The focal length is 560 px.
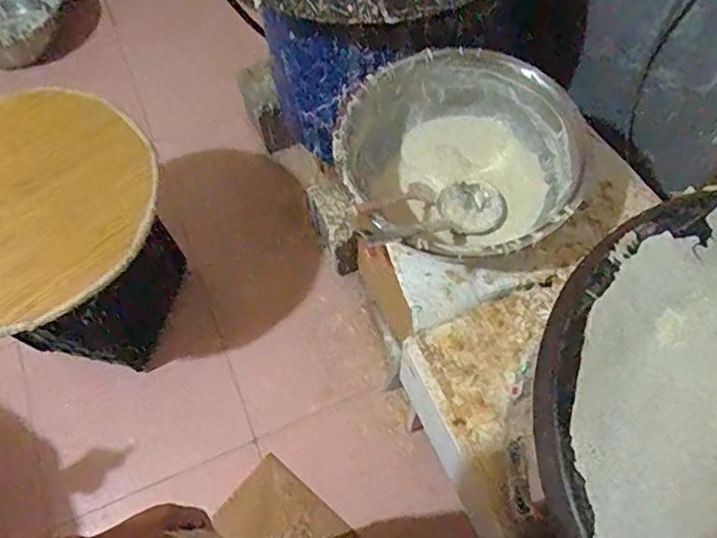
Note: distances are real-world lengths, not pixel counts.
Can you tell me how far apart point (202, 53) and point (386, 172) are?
29.72 inches

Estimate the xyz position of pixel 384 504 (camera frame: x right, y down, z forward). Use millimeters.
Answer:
(66, 609, 1456)

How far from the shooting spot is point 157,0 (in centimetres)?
126.7

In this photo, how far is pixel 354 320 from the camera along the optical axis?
5.041ft

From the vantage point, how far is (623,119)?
45.33 inches

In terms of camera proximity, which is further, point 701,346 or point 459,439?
point 459,439

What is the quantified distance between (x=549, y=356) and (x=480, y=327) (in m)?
0.328

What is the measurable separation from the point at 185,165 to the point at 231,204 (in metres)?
0.188

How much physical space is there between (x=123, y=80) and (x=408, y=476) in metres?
1.288

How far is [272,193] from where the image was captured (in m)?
1.839

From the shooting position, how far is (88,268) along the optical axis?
41.70 inches

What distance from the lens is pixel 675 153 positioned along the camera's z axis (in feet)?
3.484

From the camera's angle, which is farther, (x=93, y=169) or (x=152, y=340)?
(x=152, y=340)

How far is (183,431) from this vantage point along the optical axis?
55.63 inches

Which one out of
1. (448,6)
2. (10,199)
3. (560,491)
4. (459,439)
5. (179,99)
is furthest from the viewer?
(179,99)

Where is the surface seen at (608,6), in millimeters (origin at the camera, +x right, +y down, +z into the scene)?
(477, -502, 1078)

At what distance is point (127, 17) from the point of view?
4.292 ft

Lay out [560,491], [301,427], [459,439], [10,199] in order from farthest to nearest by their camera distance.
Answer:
1. [301,427]
2. [10,199]
3. [459,439]
4. [560,491]

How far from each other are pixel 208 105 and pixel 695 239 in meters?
1.393

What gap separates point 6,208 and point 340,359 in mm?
839

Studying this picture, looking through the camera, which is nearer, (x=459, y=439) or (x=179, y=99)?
(x=459, y=439)

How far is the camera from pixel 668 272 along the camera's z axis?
0.557 metres

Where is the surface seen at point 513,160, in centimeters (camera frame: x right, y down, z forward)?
(27.6, -19.4, 100.7)
